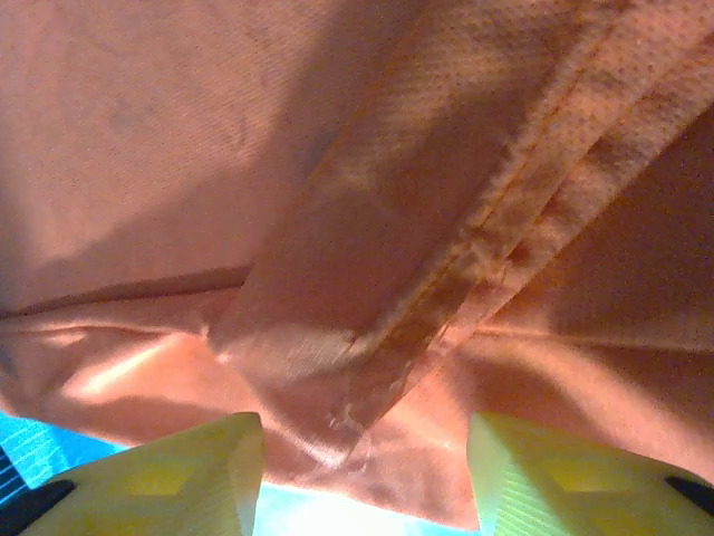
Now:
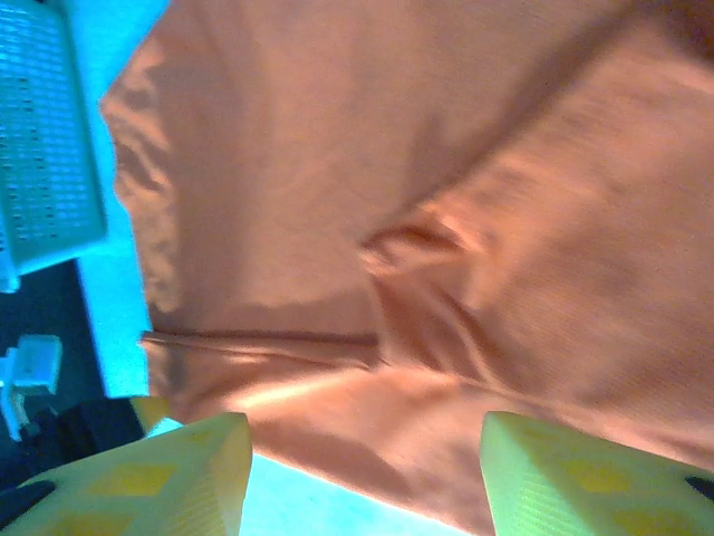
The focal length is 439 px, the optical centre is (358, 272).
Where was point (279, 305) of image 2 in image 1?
[80, 253]
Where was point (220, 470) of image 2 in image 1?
on the gripper
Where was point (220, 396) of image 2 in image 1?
[61, 386]
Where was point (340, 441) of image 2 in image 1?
[201, 415]
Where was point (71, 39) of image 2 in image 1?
out of view
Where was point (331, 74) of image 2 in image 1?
out of view
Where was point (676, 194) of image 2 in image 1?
out of view
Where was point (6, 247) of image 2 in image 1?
out of view
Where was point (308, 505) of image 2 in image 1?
hidden
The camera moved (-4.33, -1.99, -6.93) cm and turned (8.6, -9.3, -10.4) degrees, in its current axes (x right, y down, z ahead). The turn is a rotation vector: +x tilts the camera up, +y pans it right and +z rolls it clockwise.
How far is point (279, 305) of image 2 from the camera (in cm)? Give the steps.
Match in image 1: (80, 253)
Lens distortion: small
Corrected for the turn = (80, 253) rotated by (-8.6, 9.3, 10.4) degrees = (173, 278)
Shift in x = 173 - 279 = -106 px
Pixels from centre = 173 - 358 = -185 px
Depth = (focal length · move right - pixels from centre · move ahead) / shift = (439 · (-4.33) - (-185) · (-6.93)) / (-106) = (-1900.87 - 1282.05) / (-106) = -3182.92 / (-106) = 30.0 cm
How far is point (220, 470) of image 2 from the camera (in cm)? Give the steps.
Match in image 1: it moves with the camera, so can't triangulate
Depth ≈ 7.6 cm
